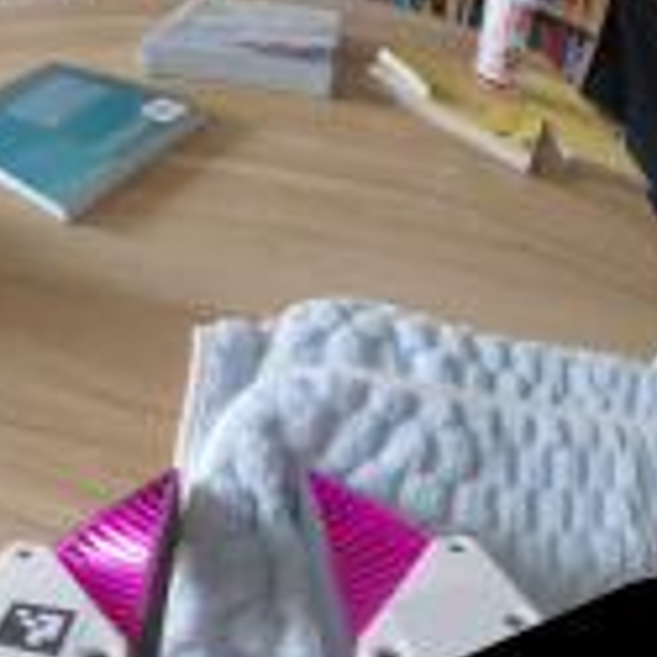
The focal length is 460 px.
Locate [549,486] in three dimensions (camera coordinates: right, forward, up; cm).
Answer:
(12.4, 21.7, -8.5)

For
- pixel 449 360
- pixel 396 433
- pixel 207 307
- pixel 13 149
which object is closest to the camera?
pixel 396 433

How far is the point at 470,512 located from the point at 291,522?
0.286 feet

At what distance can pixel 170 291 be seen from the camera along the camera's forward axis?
277 millimetres

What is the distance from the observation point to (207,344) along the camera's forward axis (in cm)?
23.6

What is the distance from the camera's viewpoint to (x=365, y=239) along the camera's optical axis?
0.34m

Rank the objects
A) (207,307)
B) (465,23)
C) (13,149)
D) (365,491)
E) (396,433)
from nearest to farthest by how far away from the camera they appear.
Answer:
(365,491) → (396,433) → (207,307) → (13,149) → (465,23)

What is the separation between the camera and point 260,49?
41.7 centimetres

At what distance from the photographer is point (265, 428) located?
19.6 cm

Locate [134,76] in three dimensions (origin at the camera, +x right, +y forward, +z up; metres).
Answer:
(-0.208, 0.430, 0.288)

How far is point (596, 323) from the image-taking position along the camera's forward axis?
1.111ft

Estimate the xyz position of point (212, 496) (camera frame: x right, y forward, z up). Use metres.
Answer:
(-0.045, 0.177, -0.070)

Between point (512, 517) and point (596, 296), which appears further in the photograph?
point (596, 296)

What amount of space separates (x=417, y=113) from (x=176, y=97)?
0.852 ft

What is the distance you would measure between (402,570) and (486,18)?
60.1 cm

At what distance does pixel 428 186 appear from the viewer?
1.276 ft

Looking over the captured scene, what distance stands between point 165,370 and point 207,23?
1.437 ft

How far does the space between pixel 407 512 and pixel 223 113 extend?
0.39m

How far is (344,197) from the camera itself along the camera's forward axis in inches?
14.11

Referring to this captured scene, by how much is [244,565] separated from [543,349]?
0.22 m

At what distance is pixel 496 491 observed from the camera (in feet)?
0.69

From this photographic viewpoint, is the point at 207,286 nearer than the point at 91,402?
No

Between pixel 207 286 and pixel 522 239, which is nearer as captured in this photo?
pixel 207 286
